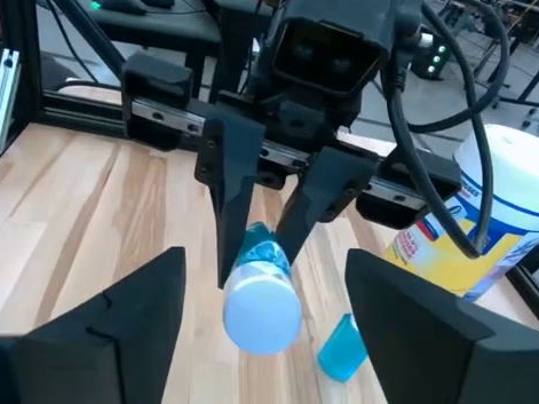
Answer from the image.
I'm trying to aim at the small blue bottle near (341, 356) — tell me the sideways and up/down shift. -> 0.090m right, 0.200m down
How long is a straight line from the fingertips to the white cap near (262, 308)? -> 0.013m
depth from camera for the small blue bottle near (341, 356) -> 0.341m
